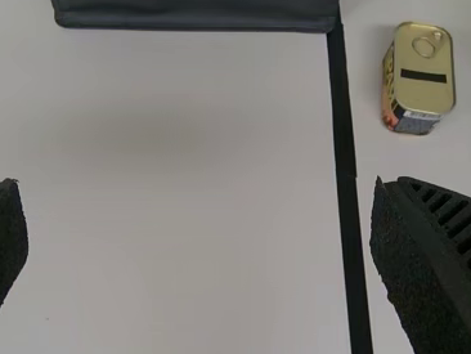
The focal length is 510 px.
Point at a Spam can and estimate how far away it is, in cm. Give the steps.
Position in the image: (418, 63)
Edges: (418, 23), (418, 134)
Span in pixels = 134 - 23 = 111 px
Real span: about 10.9 cm
Depth = focal length * real span / span in pixels = 510 * 10.9 / 111 = 50.1 cm
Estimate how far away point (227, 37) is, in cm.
53.3
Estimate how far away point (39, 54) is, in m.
0.521
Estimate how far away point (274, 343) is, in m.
0.407
